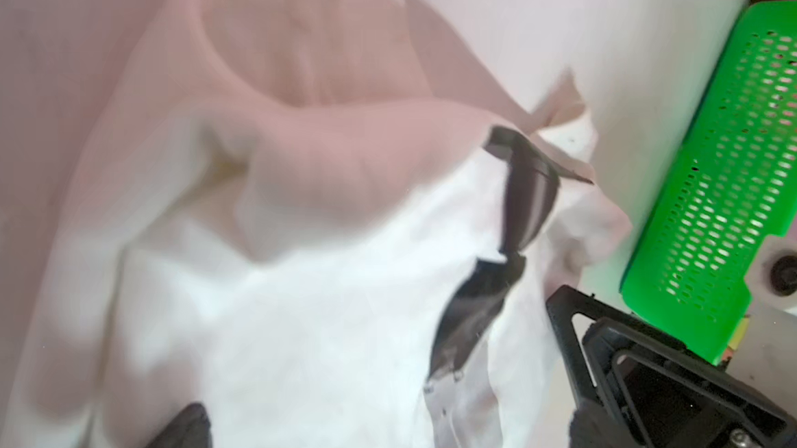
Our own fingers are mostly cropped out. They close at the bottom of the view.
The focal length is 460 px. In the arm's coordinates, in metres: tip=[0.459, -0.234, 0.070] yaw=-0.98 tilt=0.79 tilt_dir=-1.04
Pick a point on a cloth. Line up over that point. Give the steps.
Cloth: pixel (298, 337)
Spot straight below the gripper: (284, 334)
Error right in the picture: about 0.004 m
Error up in the picture: about -0.004 m
Picture right, in the arm's axes = (cos(yaw), sin(yaw)) = (cos(-0.98), sin(-0.98)) = (0.557, -0.830)
Picture up, in the arm's axes = (-sin(yaw), cos(yaw)) = (0.830, 0.557)
Move = error right * picture right + error up * picture up = 0.004 * (0.557, -0.830) + (-0.004) * (0.830, 0.557) = (-0.001, -0.006) m
Target = tip + move = (0.459, -0.234) + (-0.001, -0.006) = (0.458, -0.240) m
Distance to move = sqrt((-0.001)^2 + (-0.006)^2) = 0.006 m
Already lined up (within 0.02 m)? 0.006 < 0.02, so yes
